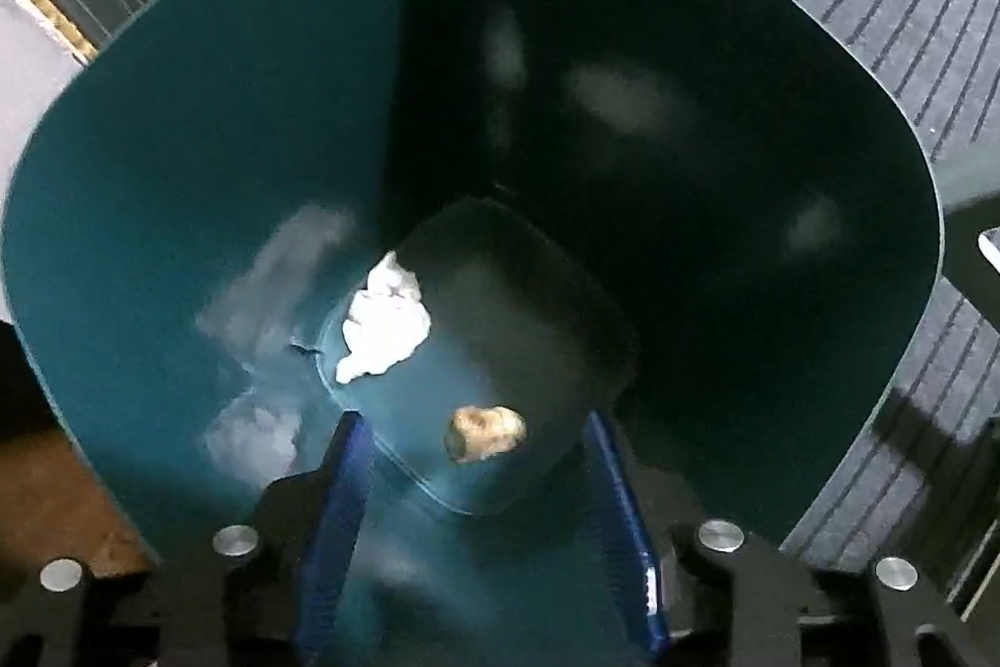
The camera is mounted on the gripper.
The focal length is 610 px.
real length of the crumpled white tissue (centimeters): 7.5
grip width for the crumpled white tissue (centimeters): 5.0
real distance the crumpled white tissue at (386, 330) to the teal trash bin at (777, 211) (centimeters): 25.3
